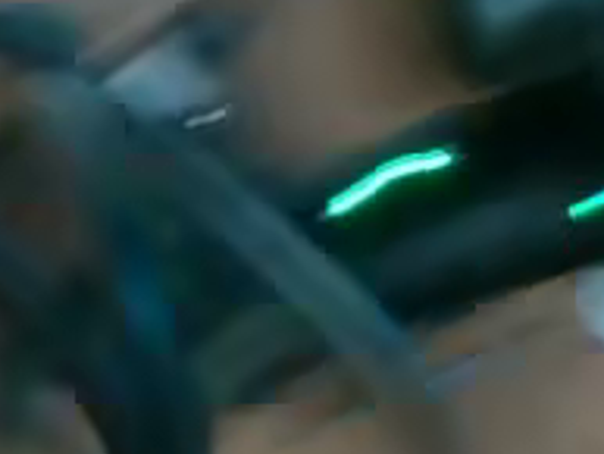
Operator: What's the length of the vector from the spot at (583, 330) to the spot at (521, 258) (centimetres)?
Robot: 42.4 cm
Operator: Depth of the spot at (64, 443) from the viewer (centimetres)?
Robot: 38.8 cm
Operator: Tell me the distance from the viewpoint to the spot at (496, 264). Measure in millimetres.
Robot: 259 mm
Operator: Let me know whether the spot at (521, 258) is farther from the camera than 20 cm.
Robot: yep
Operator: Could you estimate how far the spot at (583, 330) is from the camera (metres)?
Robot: 0.659 m
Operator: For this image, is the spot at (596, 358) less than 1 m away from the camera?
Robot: yep
